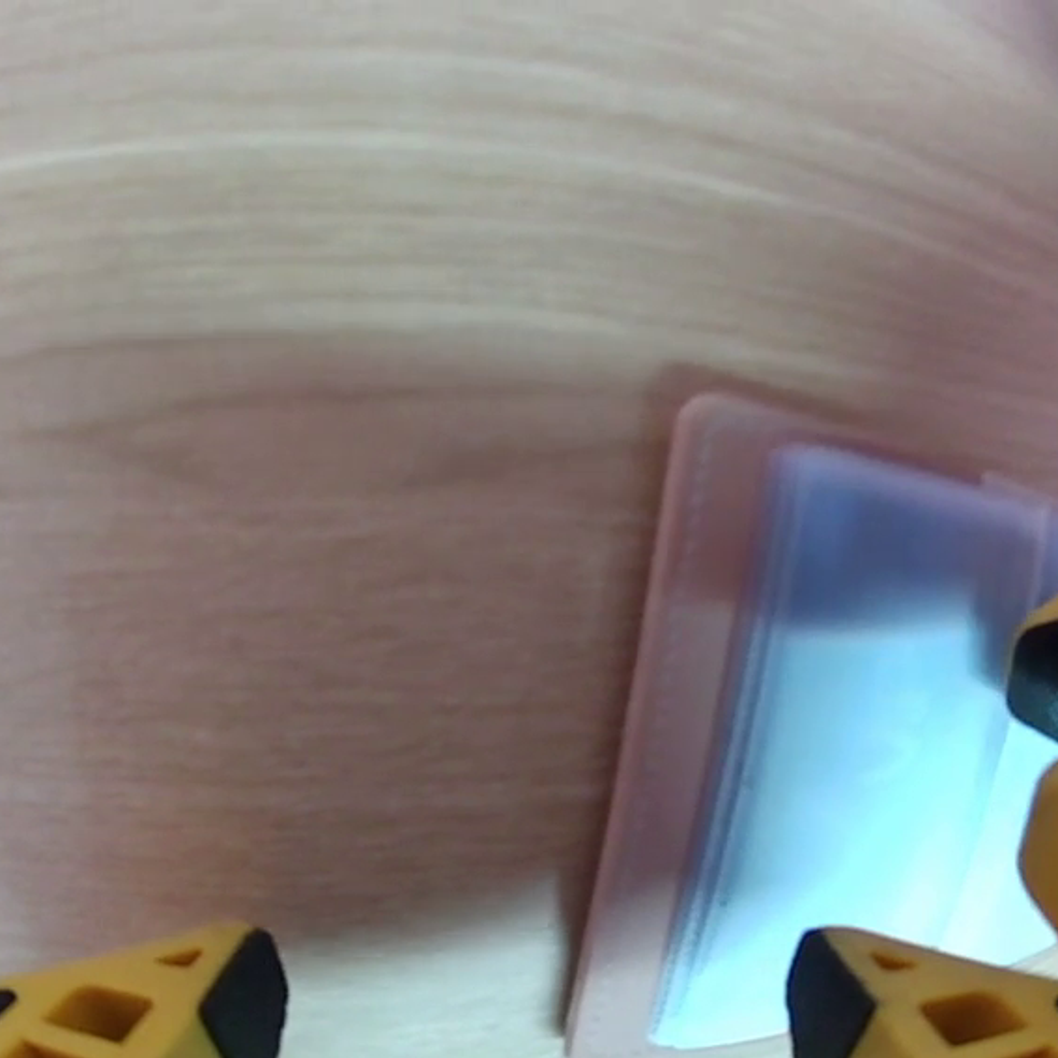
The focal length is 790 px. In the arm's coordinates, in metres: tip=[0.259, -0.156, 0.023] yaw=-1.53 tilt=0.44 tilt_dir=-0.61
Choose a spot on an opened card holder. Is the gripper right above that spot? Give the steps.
Opened card holder: pixel (651, 746)
Where the gripper would land: (503, 902)
Offset right in the picture ≈ 0.022 m
Offset up in the picture ≈ 0.022 m
Picture right, in the arm's axes = (cos(yaw), sin(yaw)) = (cos(-1.53), sin(-1.53)) = (0.041, -0.999)
Picture up, in the arm's axes = (-sin(yaw), cos(yaw)) = (0.999, 0.041)
Move = offset right × picture right + offset up × picture up = 0.022 × (0.041, -0.999) + 0.022 × (0.999, 0.041) = (0.023, -0.021) m
Goal = tip + move = (0.259, -0.156) + (0.023, -0.021) = (0.282, -0.177) m
Distance to move = √(0.023² + (-0.021)²) = 0.031 m
Lined up (within 0.02 m)? 0.031 ≥ 0.02, so no
